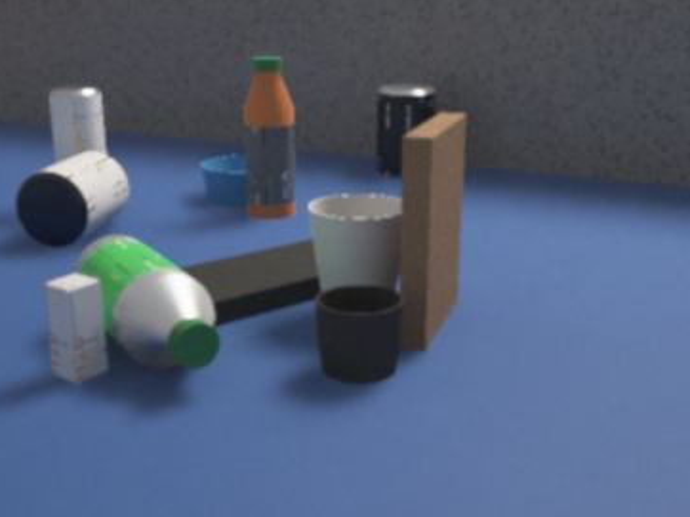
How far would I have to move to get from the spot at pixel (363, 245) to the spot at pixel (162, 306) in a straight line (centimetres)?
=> 16
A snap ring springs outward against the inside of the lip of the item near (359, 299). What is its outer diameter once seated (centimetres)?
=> 5
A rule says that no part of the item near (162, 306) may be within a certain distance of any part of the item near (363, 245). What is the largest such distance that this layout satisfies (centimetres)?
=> 10
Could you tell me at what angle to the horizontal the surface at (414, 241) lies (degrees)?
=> 90
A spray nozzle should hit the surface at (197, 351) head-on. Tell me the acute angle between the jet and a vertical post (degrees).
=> 90
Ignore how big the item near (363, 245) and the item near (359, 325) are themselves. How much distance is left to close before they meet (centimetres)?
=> 4
